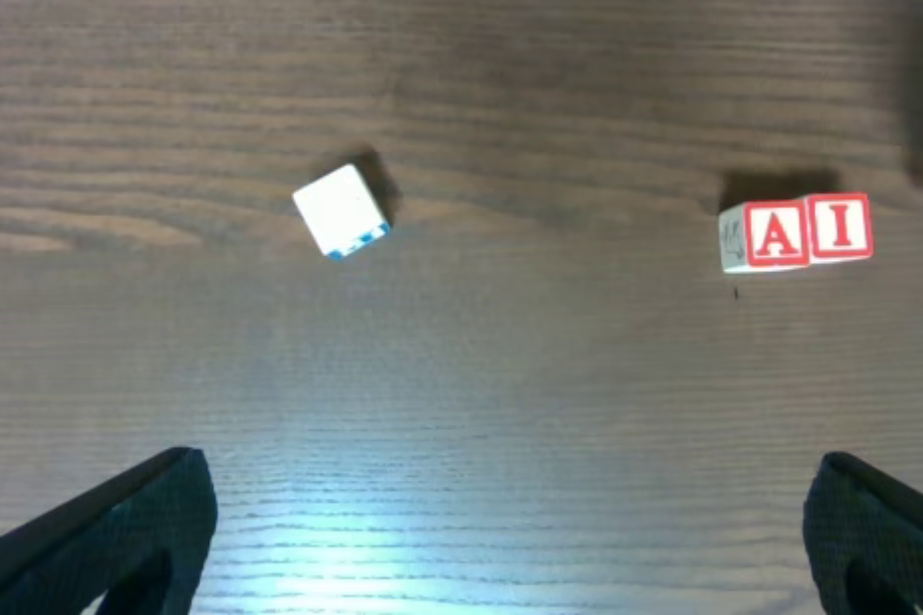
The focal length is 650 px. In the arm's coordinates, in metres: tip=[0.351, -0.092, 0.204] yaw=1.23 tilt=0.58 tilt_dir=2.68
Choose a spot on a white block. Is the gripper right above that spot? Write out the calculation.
White block: pixel (840, 212)
Spot straight below the gripper: (464, 382)
Offset right in the picture ≈ 0.168 m
Offset up in the picture ≈ 0.079 m
Picture right, in the arm's axes = (cos(yaw), sin(yaw)) = (cos(1.23), sin(1.23)) = (0.334, 0.942)
Picture up, in the arm's axes = (-sin(yaw), cos(yaw)) = (-0.942, 0.334)
Move = offset right · picture right + offset up · picture up = 0.168 · (0.334, 0.942) + 0.079 · (-0.942, 0.334) = (-0.018, 0.185) m
Target = tip + move = (0.351, -0.092) + (-0.018, 0.185) = (0.333, 0.093) m
Length of the move = √((-0.018)² + 0.185²) = 0.186 m
Lined up (within 0.02 m)? 0.186 ≥ 0.02, so no
